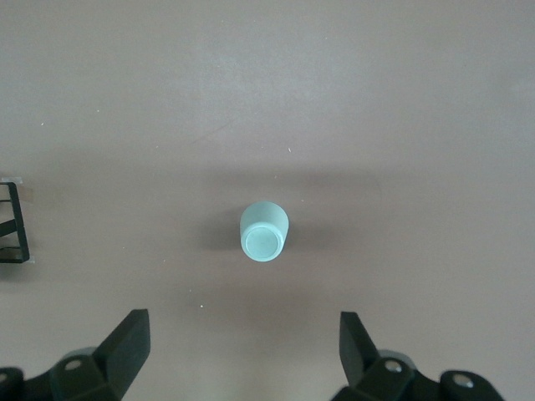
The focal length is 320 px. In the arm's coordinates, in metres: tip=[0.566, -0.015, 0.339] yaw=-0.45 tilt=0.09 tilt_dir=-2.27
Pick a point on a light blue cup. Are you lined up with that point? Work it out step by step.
Light blue cup: pixel (264, 223)
Where the gripper would land: (265, 195)
Gap right in the image ≈ 0.001 m
Gap up in the image ≈ -0.023 m
Image right, in the arm's axes = (cos(yaw), sin(yaw)) = (cos(-0.45), sin(-0.45)) = (0.900, -0.435)
Image up, in the arm's axes = (-sin(yaw), cos(yaw)) = (0.435, 0.900)
Move = gap right × image right + gap up × image up = 0.001 × (0.900, -0.435) + (-0.023) × (0.435, 0.900) = (-0.009, -0.021) m
New position = tip + move = (0.566, -0.015) + (-0.009, -0.021) = (0.557, -0.036) m
Distance to move = √((-0.009)² + (-0.021)²) = 0.023 m
Lined up (within 0.02 m)? 0.023 ≥ 0.02, so no
